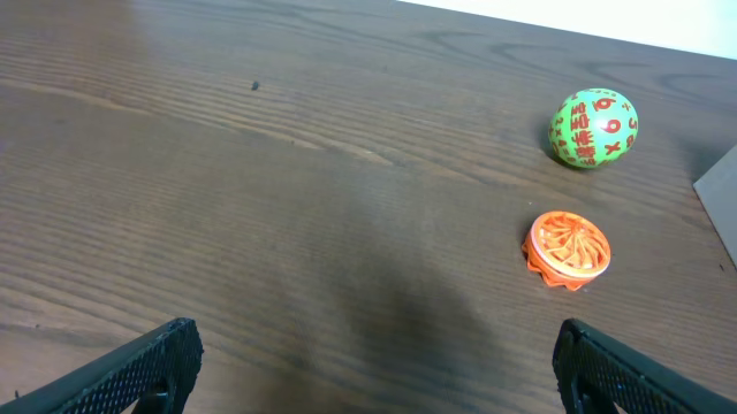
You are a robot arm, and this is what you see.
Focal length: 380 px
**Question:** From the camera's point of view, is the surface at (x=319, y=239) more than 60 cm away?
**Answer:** no

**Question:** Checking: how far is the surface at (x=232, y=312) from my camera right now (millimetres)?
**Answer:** 220 mm

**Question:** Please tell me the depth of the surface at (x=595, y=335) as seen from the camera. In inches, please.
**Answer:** 3.2 in

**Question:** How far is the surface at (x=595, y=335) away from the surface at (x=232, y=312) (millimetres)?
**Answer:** 194 mm

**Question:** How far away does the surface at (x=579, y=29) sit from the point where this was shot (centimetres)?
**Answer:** 52.8 cm

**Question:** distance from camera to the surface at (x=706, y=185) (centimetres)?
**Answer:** 31.7 cm

